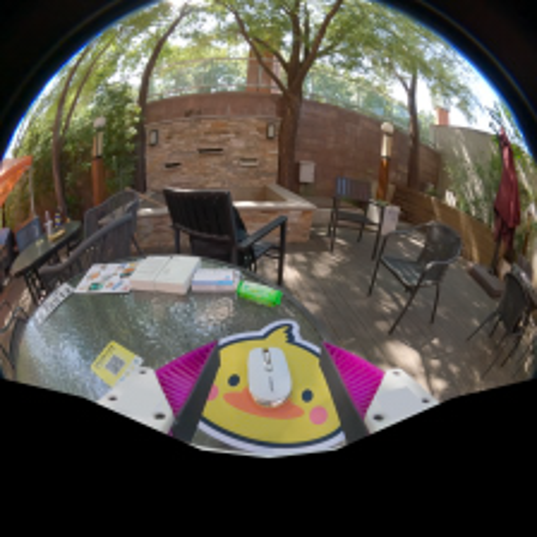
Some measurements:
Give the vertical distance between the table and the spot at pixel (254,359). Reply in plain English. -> It's 1.8 centimeters up.
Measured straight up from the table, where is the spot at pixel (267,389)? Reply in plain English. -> It's 2.5 centimeters up.
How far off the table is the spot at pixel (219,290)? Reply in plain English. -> Its height is 0.0 centimeters.
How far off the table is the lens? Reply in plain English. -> The camera is at 27.3 centimeters.
